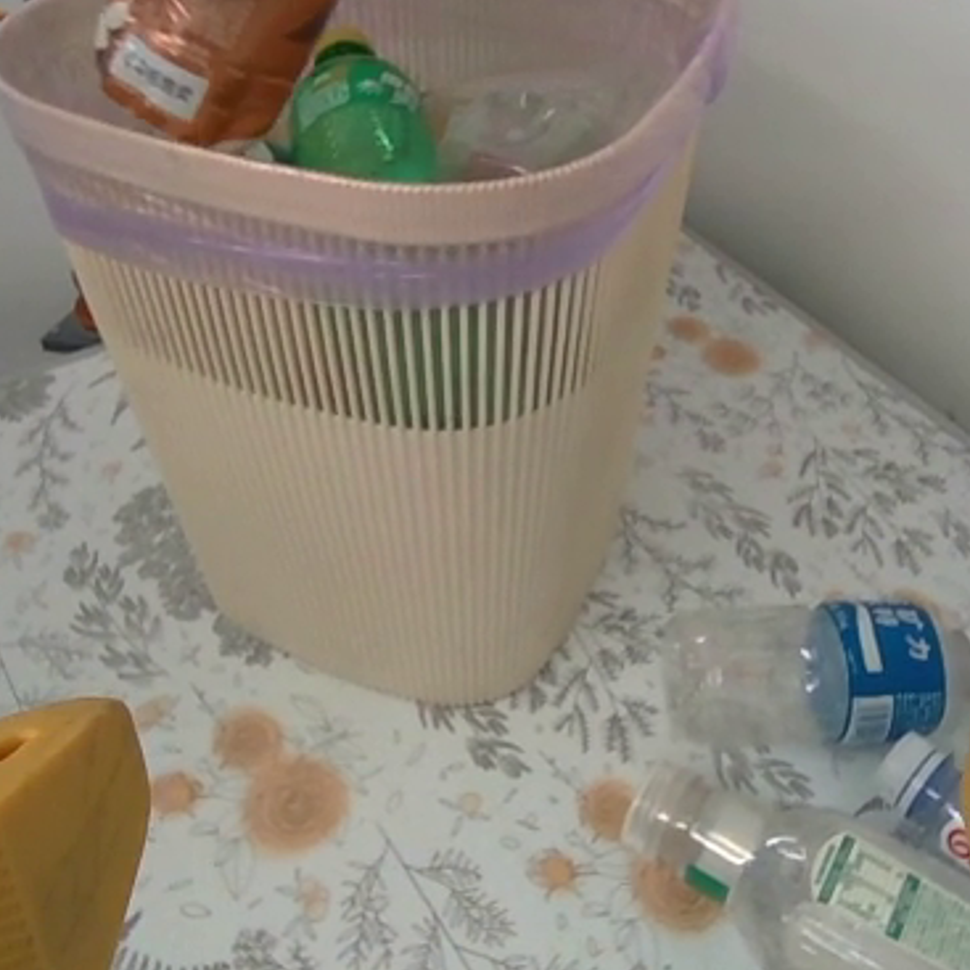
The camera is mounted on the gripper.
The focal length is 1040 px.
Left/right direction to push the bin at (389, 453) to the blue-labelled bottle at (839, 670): right.
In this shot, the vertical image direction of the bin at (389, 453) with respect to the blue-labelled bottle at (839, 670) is up.
